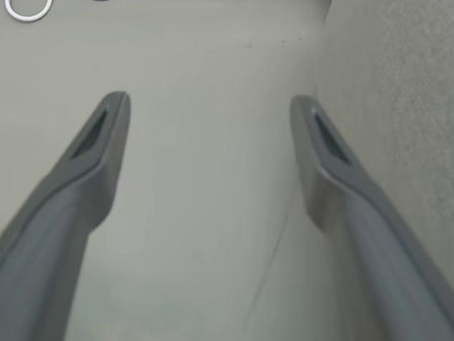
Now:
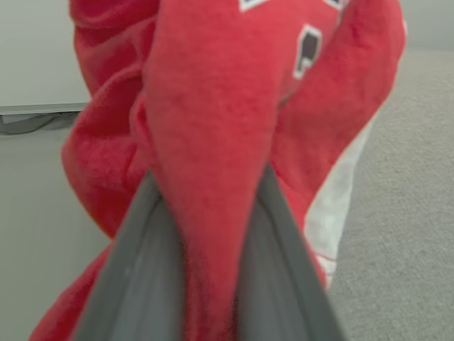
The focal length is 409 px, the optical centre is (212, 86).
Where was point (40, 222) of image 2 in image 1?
[205, 95]
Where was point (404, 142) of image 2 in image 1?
out of view
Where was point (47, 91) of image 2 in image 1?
out of view
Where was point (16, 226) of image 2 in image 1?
[176, 97]
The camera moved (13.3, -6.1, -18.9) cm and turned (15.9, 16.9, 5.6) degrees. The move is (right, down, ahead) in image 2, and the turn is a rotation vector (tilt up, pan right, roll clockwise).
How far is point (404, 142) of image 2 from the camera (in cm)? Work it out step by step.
Match in image 1: out of view, so can't triangulate
Estimated depth: about 35.2 cm
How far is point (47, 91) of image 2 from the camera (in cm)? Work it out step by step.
Match in image 1: out of view, so can't triangulate
Estimated depth: about 79.2 cm
